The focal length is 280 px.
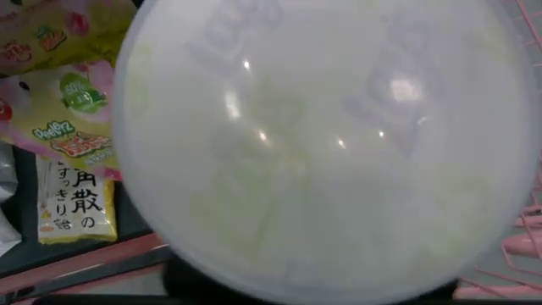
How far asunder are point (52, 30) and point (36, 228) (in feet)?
1.080

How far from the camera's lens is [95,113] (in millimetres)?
225

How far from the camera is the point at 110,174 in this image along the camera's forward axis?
1.081ft

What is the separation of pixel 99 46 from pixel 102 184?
204 millimetres

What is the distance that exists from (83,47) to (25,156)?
31.3cm

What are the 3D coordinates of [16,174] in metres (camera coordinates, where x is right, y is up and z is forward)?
(-0.420, -0.035, 0.457)

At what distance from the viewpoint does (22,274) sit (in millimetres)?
427

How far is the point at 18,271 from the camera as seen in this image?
0.426m

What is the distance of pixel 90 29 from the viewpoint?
10.27 inches

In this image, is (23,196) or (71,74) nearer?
(71,74)

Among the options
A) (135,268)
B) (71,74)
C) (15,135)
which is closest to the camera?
(71,74)

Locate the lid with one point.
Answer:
(321, 144)

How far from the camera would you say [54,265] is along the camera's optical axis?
421mm

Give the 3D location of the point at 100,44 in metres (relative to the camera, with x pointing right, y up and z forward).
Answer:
(-0.167, 0.108, 0.271)

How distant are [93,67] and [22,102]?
9.1 centimetres

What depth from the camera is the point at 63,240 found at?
0.400m

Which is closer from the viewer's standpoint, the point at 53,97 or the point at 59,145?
the point at 53,97

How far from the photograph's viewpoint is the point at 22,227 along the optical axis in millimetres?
435
